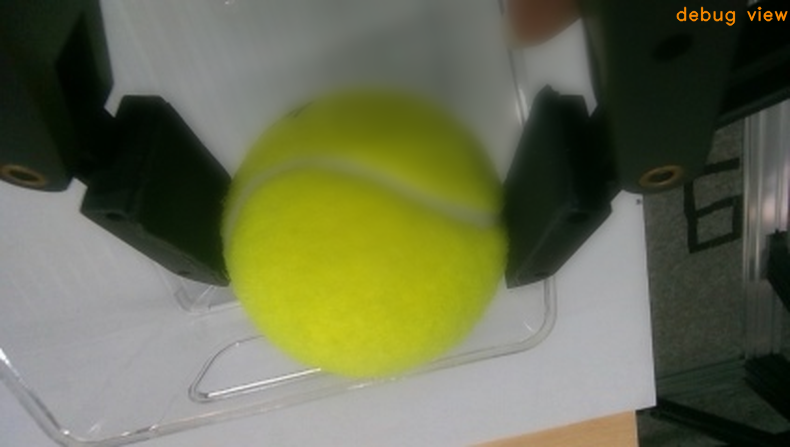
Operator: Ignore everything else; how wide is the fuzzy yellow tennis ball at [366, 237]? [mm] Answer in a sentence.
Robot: My estimate is 65 mm.
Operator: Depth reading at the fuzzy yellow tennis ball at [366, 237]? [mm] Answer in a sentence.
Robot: It's roughly 77 mm from the lens.
